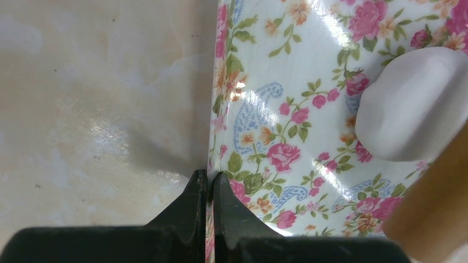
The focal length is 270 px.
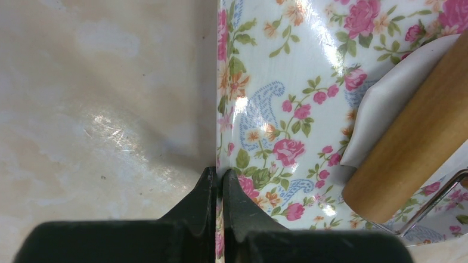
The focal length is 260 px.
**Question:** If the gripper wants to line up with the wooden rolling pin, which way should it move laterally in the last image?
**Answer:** right

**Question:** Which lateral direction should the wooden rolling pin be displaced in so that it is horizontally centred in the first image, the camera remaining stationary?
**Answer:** left

